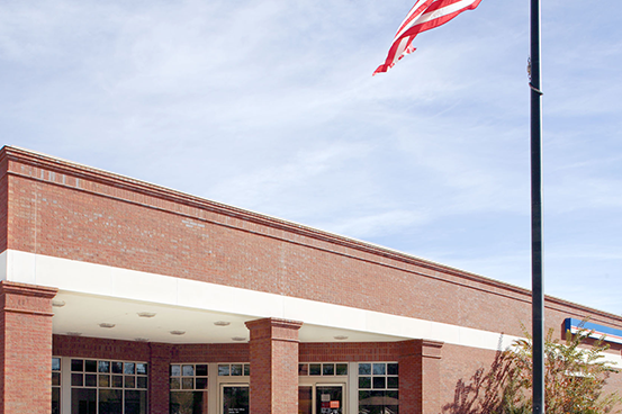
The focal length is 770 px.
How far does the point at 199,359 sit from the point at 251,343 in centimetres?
551

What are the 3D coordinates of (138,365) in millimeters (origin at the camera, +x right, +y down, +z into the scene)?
(-5836, 5363, 25734)

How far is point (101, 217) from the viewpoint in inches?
673

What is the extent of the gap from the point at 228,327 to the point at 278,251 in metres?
3.02

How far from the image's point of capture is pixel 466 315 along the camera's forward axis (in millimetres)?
28139

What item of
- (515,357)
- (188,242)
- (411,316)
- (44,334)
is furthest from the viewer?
(515,357)

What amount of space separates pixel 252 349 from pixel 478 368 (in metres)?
10.8

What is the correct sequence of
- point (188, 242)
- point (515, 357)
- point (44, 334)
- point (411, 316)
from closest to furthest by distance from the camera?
point (44, 334), point (188, 242), point (411, 316), point (515, 357)

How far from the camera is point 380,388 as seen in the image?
25970 millimetres

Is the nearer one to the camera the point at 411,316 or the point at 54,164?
the point at 54,164

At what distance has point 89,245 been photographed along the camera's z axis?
16.8 metres

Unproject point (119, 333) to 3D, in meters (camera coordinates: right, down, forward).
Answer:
(-5.96, 3.95, 23.64)

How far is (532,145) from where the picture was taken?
1225cm

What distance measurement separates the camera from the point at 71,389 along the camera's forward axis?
23.8 m

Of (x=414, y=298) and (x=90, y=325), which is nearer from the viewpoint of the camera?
(x=90, y=325)

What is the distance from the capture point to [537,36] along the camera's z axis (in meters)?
12.4

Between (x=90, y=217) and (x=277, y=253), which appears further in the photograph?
(x=277, y=253)

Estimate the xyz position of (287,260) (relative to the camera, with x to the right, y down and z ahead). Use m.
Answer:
(-0.67, 1.50, 21.48)

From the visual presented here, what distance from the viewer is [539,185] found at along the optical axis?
39.7 ft

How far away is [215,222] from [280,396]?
505 centimetres

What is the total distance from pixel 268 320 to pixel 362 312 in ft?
13.1

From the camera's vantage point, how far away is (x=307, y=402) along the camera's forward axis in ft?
85.5

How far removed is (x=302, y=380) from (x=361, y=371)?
2056 millimetres
